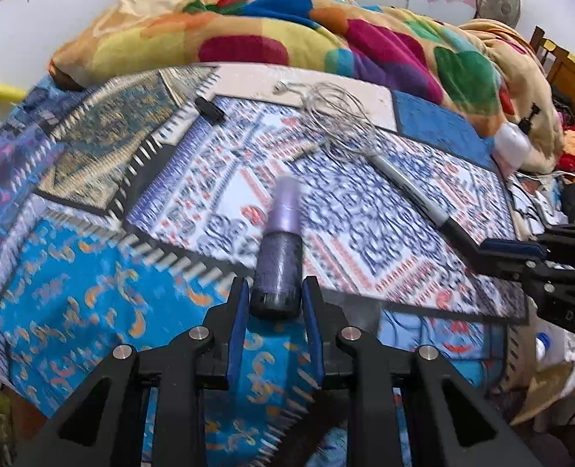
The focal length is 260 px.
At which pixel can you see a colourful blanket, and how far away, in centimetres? (x=276, y=35), 30 centimetres
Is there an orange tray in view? No.
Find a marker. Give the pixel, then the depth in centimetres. (x=414, y=189), 18 centimetres
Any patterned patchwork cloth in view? Yes.
